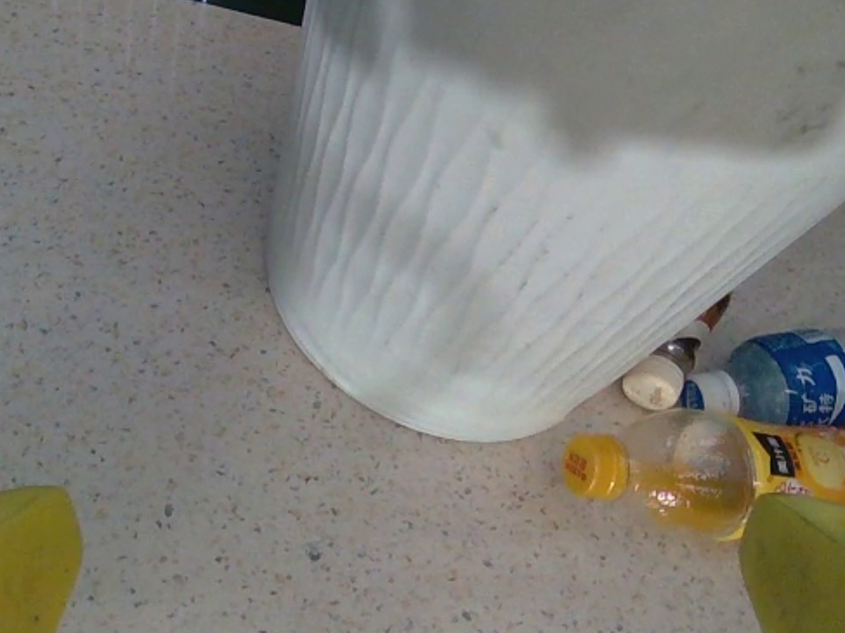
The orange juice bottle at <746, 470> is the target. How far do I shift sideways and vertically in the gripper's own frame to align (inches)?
Right by 6.4 in, down by 6.1 in.
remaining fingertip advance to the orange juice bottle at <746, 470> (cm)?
18.0 cm.
